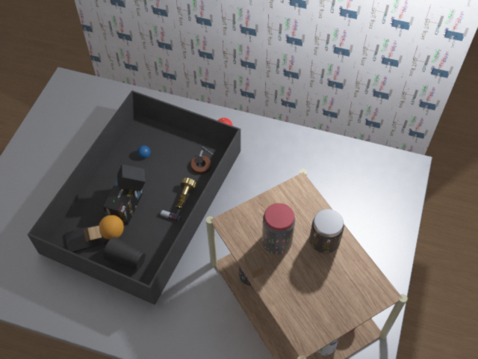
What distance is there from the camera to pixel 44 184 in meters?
2.021

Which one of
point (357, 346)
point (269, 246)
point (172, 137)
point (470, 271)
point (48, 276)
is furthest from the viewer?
point (470, 271)

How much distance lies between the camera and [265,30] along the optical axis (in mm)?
2152

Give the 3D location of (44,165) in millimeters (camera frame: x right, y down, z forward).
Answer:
(-644, -46, 2062)

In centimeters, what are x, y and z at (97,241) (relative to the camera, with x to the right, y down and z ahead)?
(-42.9, 18.9, 189.1)

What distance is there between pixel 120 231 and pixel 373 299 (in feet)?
2.545

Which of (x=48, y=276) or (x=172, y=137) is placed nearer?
(x=48, y=276)

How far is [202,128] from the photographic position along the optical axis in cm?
207.4

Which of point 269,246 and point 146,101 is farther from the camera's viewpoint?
point 146,101

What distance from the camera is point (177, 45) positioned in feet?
7.713

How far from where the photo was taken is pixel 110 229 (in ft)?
6.036

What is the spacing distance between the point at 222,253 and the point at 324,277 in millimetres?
422

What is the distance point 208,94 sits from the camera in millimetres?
2532

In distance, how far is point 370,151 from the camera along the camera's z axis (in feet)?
6.846

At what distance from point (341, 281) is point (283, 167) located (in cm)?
59.8

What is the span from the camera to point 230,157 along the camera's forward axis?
1994 millimetres

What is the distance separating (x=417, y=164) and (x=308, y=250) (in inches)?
26.07
